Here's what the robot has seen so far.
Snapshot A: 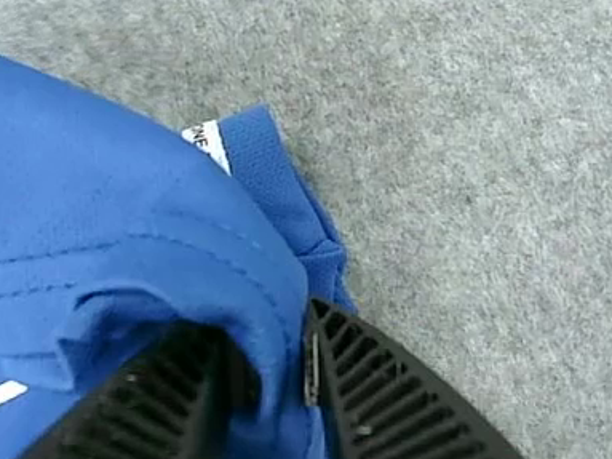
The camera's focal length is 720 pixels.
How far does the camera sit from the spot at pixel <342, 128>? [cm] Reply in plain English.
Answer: I'd estimate 24.7 cm.
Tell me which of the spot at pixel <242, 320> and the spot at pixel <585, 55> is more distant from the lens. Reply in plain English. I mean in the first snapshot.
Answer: Probably the spot at pixel <585, 55>.
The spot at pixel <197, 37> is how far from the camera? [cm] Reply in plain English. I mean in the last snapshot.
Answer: Estimated at 24.3 cm.
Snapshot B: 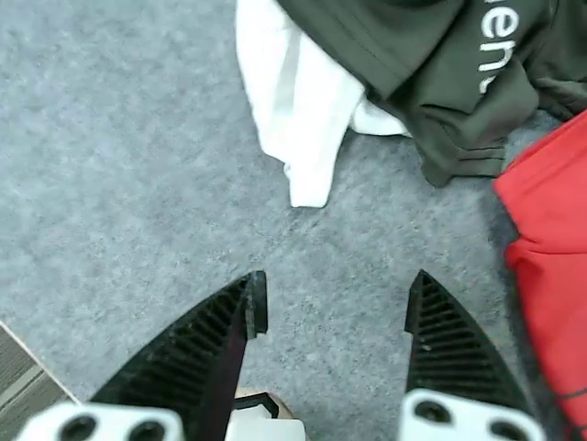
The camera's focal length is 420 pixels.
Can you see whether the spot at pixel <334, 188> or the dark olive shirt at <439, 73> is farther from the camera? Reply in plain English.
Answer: The spot at pixel <334, 188> lies farther out.
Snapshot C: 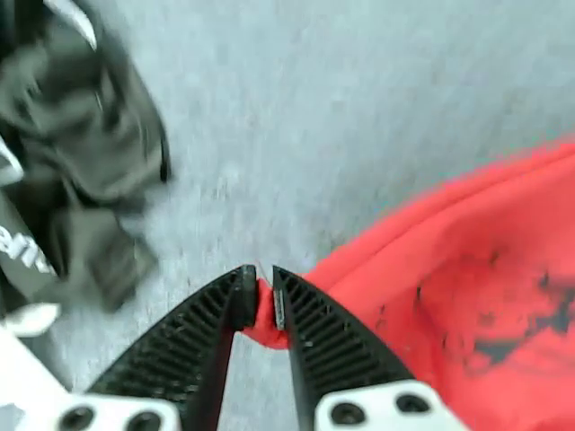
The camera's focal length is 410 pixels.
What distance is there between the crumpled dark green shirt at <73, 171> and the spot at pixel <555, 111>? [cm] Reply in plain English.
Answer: Around 37.8 cm.
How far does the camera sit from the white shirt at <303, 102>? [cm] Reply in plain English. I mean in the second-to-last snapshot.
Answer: 22.8 cm.
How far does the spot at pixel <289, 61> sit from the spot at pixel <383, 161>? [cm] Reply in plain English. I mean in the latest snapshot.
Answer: 10.8 cm
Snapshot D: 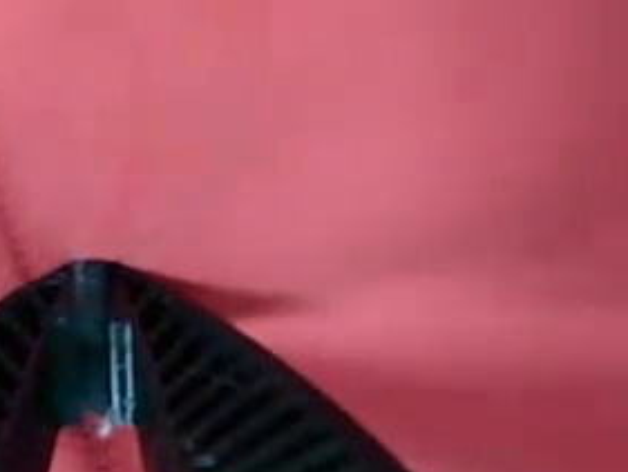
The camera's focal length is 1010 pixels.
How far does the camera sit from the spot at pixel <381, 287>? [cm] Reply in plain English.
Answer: Roughly 12.0 cm from the viewpoint.
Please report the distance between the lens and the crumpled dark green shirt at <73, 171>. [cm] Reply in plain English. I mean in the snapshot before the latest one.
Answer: 29.7 cm.
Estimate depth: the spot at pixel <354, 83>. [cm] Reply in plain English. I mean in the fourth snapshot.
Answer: Approximately 10.5 cm.
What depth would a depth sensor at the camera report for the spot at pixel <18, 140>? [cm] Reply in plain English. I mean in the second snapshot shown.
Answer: Estimated at 25.2 cm.
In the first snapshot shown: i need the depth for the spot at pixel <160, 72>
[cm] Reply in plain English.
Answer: Depth: 23.6 cm.
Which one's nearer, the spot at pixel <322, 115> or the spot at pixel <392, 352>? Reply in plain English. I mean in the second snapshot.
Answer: That's the spot at pixel <322, 115>.
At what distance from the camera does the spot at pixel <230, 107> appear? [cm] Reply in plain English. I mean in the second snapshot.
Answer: Around 24.8 cm.
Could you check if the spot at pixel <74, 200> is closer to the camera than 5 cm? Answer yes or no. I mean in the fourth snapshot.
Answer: no
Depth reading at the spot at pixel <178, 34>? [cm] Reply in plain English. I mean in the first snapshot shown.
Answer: Roughly 24.1 cm from the viewpoint.
